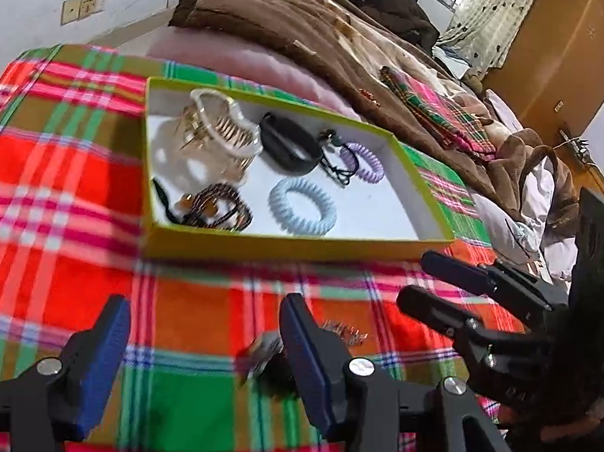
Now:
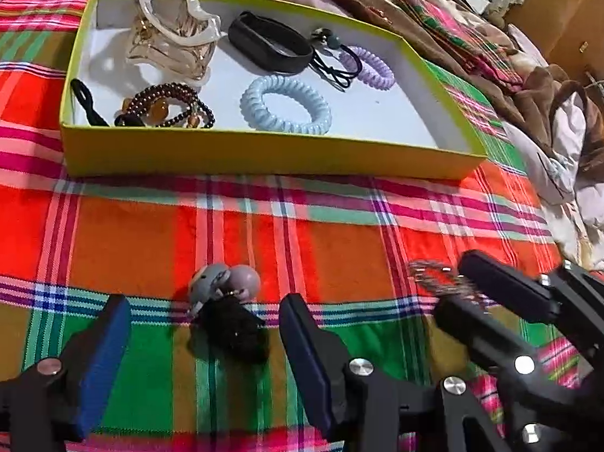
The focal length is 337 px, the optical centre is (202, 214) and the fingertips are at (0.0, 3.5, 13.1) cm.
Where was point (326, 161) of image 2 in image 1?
[333, 253]
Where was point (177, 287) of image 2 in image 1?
[234, 349]
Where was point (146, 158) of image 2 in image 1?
[209, 251]
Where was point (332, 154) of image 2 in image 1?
[338, 249]
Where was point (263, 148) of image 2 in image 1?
[291, 246]
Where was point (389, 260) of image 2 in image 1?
[376, 327]
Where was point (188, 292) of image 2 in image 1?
[249, 355]
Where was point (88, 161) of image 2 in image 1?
[163, 249]
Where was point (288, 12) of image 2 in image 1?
[301, 114]
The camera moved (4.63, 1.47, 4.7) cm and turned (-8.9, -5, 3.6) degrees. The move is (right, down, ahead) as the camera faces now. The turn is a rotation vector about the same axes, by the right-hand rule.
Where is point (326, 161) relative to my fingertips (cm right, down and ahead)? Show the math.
In image 1: (333, 253)
Lens distortion: too large to triangulate
Depth by eye ≈ 16.2 cm
Right of the camera ≈ 6.3 cm
Down from the camera ≈ -2.7 cm
From the fingertips = (right, down, depth) − fingertips = (6.3, -2.7, 16.2) − (0.0, 3.5, 13.1) = (6.3, -6.2, 3.1) cm
Between the fingers? no
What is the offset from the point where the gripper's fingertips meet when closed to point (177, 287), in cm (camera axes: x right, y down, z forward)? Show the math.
In image 1: (234, 349)
Lens distortion: small
Corrected for the turn = (234, 349) rotated by (8.9, 5, -3.6) degrees = (268, 290)
Parallax in x = 268 − 177 = 91 px
Pixels from centre = 268 − 202 = 66 px
Depth = (focal length × move right − pixels from centre × move ahead) ÷ parallax = (337 × 4.63 − 66 × 4.7) ÷ 91 = (1560.31 − 310.2) ÷ 91 = 1250.11 ÷ 91 = 13.7 cm
Right of the camera = (x − centre x) × depth ÷ focal length = (177 − 202) × 13.7 ÷ 337 = -1.0 cm
Down from the camera = (y − centre y) × depth ÷ focal length = (287 − 214) × 13.7 ÷ 337 = 3.0 cm
From the fingertips = (right, down, depth) − fingertips = (-1.0, 3.0, 13.7) − (0.0, 3.5, 13.1) = (-1.0, -0.5, 0.6) cm
Between the fingers? maybe
